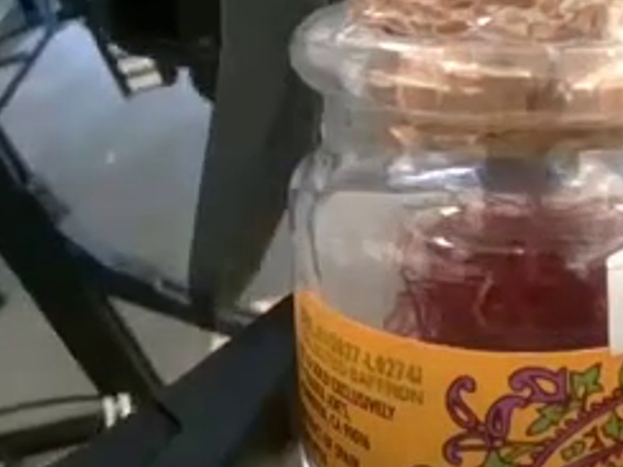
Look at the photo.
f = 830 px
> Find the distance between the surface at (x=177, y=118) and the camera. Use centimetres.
It's 290.1 centimetres away.
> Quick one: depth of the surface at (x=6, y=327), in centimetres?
I'd say 245.9 centimetres.
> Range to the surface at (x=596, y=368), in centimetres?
About 6.1 centimetres.
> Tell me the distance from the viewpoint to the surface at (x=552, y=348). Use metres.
It's roughly 0.060 metres from the lens.
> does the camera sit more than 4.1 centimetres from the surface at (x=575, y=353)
yes
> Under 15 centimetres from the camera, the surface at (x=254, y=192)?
yes
